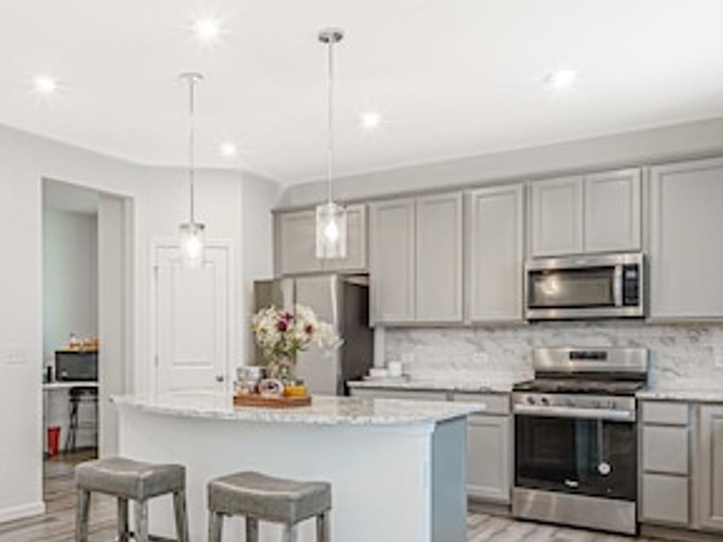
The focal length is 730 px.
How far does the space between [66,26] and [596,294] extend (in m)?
3.78

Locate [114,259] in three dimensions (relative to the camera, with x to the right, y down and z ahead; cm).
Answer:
(-215, -9, 612)

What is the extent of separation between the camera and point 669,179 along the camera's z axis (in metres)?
5.26

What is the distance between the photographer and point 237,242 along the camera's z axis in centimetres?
628

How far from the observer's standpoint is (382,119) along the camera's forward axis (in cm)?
504

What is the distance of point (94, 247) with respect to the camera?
28.2ft

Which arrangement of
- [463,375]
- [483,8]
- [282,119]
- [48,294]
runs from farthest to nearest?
[48,294] → [463,375] → [282,119] → [483,8]

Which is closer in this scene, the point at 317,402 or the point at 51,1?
the point at 51,1

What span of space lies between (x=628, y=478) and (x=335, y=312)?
244 cm

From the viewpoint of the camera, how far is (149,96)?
4.47 m

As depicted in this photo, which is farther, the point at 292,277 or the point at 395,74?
the point at 292,277

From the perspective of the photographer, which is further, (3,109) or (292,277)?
(292,277)

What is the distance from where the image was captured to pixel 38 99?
443 centimetres

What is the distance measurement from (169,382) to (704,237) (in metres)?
4.11

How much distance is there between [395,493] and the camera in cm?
329

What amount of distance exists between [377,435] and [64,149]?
11.5 ft

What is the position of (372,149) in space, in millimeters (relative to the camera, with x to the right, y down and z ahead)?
(54, -915, 5794)

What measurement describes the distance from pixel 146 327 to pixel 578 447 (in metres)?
3.46

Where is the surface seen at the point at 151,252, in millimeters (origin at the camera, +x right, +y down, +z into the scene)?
(-1795, -151, 6060)

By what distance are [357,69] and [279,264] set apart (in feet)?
9.18

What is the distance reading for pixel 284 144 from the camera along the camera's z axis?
5.61m

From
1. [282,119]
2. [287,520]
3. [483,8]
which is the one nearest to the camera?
[287,520]

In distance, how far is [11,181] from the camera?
4.93 m
